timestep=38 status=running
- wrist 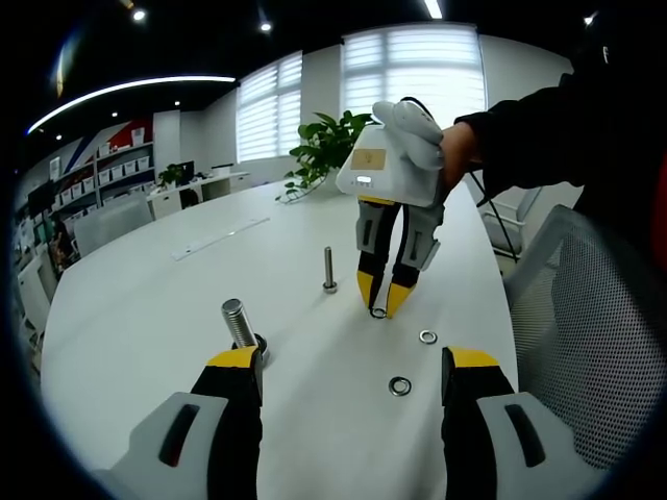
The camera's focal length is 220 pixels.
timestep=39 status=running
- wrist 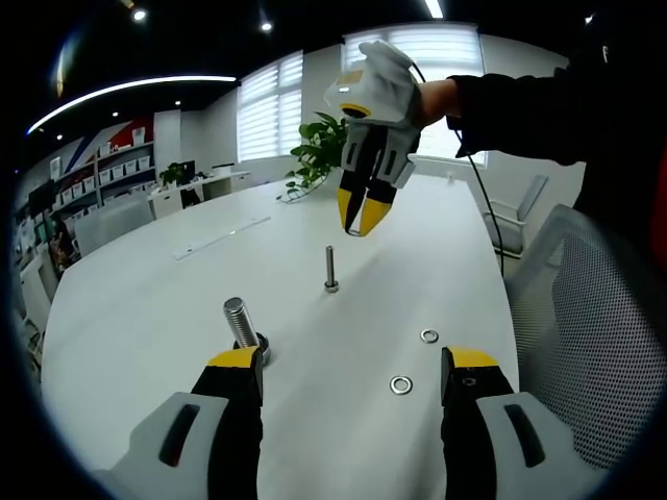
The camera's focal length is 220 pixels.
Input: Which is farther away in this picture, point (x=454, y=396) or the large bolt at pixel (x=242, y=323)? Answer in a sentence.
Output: Measured from the camera, the farther of point (x=454, y=396) and the large bolt at pixel (x=242, y=323) is the large bolt at pixel (x=242, y=323).
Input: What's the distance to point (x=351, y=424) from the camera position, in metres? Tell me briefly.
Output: The z-distance from the camera to point (x=351, y=424) is 0.126 m.
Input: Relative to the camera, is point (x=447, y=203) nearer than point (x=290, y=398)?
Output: no
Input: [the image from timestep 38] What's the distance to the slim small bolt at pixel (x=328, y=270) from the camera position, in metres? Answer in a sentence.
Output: The image puts the slim small bolt at pixel (x=328, y=270) at a depth of 0.270 m.
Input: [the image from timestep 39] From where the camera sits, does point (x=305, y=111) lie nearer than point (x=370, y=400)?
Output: no
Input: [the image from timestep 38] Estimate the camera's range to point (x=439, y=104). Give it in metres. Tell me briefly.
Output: The distance from the camera to point (x=439, y=104) is 1.741 m.
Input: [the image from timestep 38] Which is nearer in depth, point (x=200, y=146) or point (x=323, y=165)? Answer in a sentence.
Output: Between point (x=200, y=146) and point (x=323, y=165), the one more in the foreground is point (x=323, y=165).
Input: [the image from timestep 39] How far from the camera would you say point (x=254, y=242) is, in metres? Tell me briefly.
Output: The depth at point (x=254, y=242) is 0.435 m.
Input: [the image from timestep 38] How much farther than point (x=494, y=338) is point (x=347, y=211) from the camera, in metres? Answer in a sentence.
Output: Relative to the camera, point (x=347, y=211) is deeper than point (x=494, y=338) by 0.447 m.
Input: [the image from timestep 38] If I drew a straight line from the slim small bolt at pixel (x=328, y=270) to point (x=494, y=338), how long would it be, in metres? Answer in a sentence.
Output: The 3D distance between the slim small bolt at pixel (x=328, y=270) and point (x=494, y=338) comes to 0.215 m.
